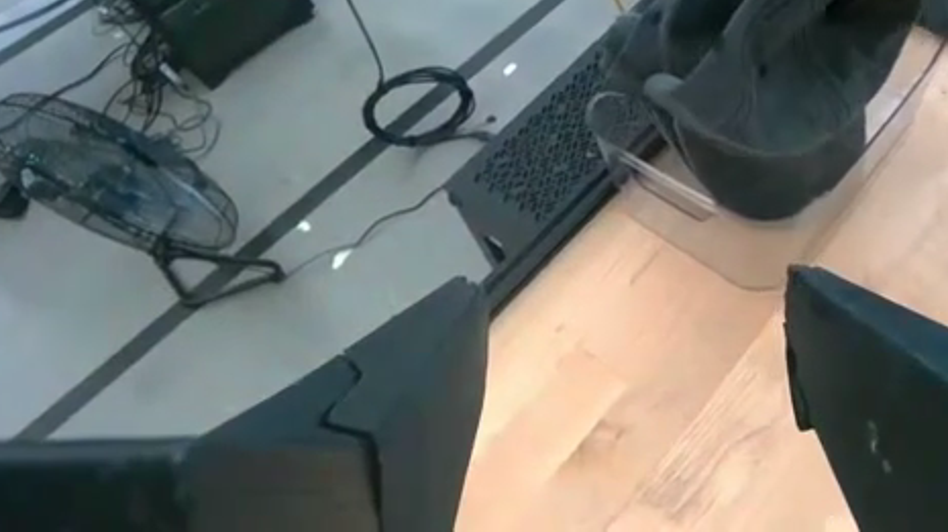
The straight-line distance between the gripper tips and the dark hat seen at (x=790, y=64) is 0.33 metres.
